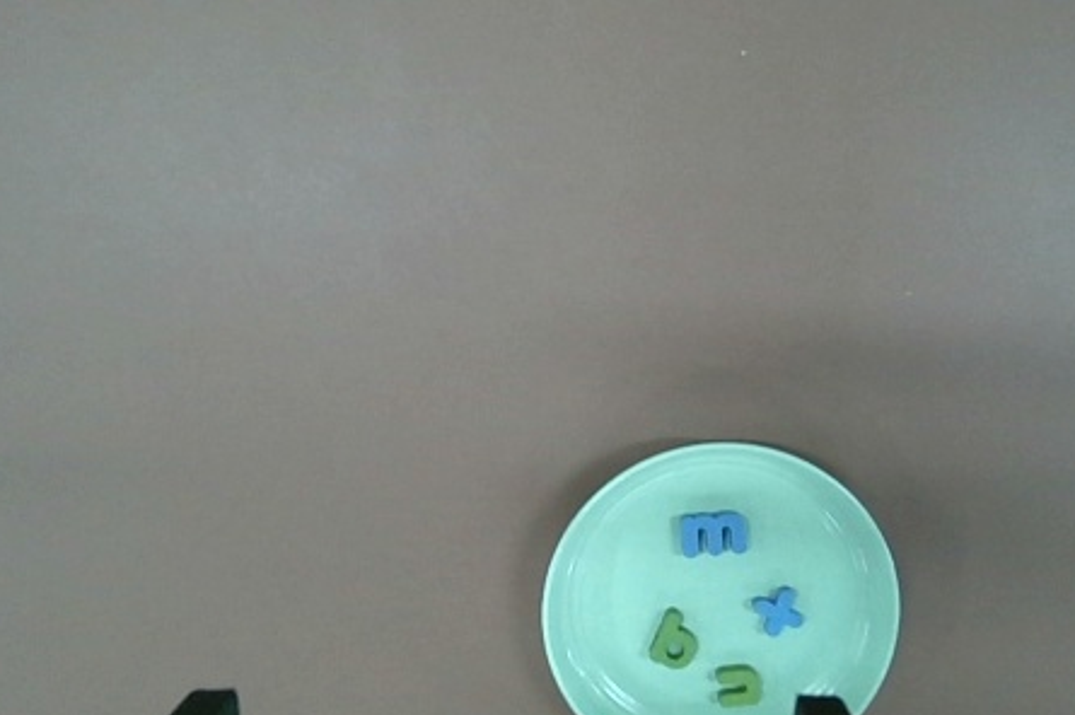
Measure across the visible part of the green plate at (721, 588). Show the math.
Physical size ≈ 19.9 cm
Edges: (576, 714), (858, 506)
Apparent size = √((858 − 576)² + (714 − 506)²) = 350 px
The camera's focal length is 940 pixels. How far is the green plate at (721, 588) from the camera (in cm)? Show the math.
Depth = focal length × physical size ÷ apparent size = 940 × 19.9 ÷ 350 = 53.4 cm
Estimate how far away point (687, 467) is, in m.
0.53
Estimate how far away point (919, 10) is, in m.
0.50
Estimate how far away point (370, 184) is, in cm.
51.6
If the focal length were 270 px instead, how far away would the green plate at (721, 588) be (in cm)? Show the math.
Depth = focal length × physical size ÷ apparent size = 270 × 19.9 ÷ 350 = 15.4 cm
